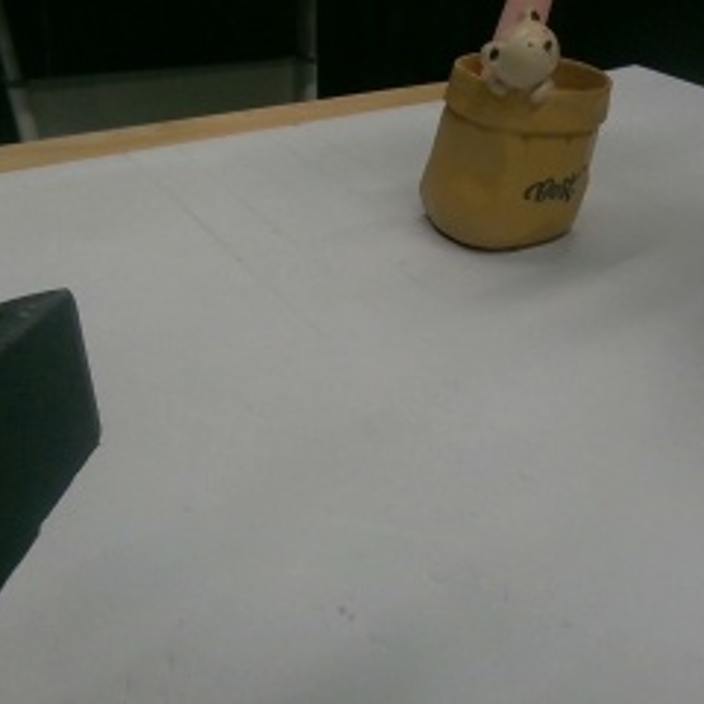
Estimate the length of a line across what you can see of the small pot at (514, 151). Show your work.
Real size: about 7.5 cm
Edges: (437, 131), (587, 171)
Size in pixels = sqrt((587 - 437)^2 + (171 - 131)^2) = 155 px
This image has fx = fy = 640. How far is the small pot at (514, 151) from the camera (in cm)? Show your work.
Depth = focal length * real size / size in pixels = 640 * 7.5 / 155 = 31.0 cm
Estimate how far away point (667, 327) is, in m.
0.276
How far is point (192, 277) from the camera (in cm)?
28.1
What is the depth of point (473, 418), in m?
0.222
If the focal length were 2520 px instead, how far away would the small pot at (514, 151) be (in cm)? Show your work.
Depth = focal length * real size / size in pixels = 2520 * 7.5 / 155 = 121.9 cm
